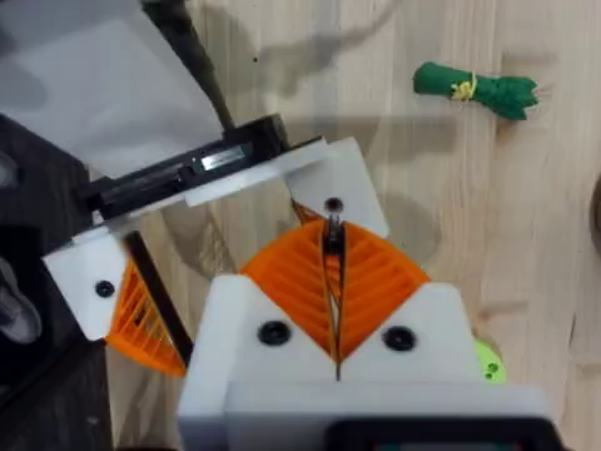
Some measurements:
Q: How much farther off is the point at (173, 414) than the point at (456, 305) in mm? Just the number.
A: 347
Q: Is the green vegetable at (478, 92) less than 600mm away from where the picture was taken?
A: Yes
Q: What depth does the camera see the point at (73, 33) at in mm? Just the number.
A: 137
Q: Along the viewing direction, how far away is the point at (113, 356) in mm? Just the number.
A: 458
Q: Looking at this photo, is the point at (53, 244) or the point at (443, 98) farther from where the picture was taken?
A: point at (53, 244)
